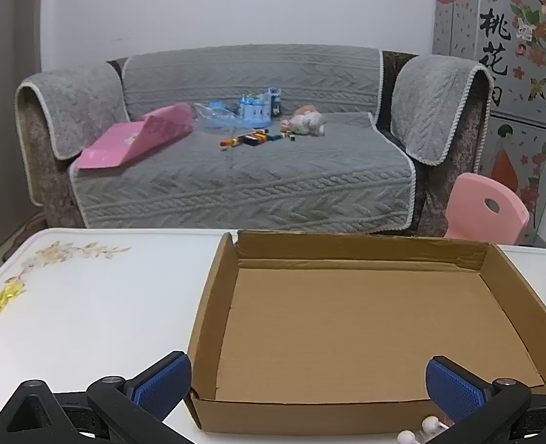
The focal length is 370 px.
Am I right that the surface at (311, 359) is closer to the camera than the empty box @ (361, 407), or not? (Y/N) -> N.
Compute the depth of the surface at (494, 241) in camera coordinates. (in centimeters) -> Approximately 72.5 centimeters.
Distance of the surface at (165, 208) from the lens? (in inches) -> Approximately 45.7 inches.
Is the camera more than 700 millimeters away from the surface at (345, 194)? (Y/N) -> Y.
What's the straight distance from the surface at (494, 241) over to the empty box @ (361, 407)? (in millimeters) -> Approximately 679 millimeters.
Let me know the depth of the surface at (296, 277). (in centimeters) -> Approximately 41.7 centimeters.
